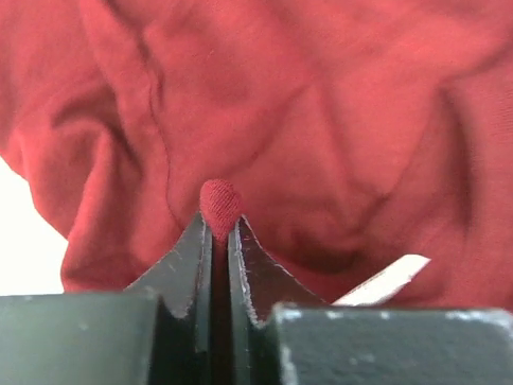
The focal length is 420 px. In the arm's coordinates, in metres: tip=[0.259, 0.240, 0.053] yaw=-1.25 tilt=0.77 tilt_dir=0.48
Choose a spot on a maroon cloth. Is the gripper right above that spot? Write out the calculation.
Maroon cloth: pixel (345, 65)
Where the gripper would land: (229, 210)
Gap right in the picture: about 0.045 m
Gap up in the picture: about 0.058 m
Picture right, in the arm's axes = (cos(yaw), sin(yaw)) = (cos(-1.25), sin(-1.25)) = (0.315, -0.949)
Picture up, in the arm's axes = (-sin(yaw), cos(yaw)) = (0.949, 0.315)
Move = gap right * picture right + gap up * picture up = 0.045 * (0.315, -0.949) + 0.058 * (0.949, 0.315) = (0.069, -0.024) m
New position = tip + move = (0.259, 0.240) + (0.069, -0.024) = (0.328, 0.216) m
Distance to move = sqrt(0.069^2 + (-0.024)^2) = 0.073 m
Lined up (within 0.02 m)? 0.073 >= 0.02, so no
